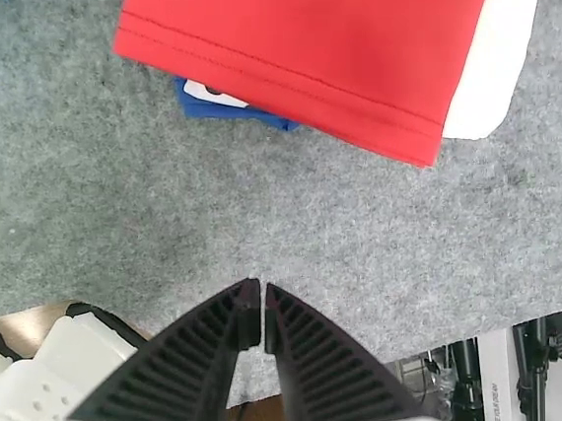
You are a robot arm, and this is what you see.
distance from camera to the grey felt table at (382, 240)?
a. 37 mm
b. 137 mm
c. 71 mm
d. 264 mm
d.

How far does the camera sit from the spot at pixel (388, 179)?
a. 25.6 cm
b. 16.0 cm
a.

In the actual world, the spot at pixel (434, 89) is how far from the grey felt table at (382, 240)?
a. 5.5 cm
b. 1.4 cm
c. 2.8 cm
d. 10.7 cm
d.

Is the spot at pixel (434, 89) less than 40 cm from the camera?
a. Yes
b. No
a.

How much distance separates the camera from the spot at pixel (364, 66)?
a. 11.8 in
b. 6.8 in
b.

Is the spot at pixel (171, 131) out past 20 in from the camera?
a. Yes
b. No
b.

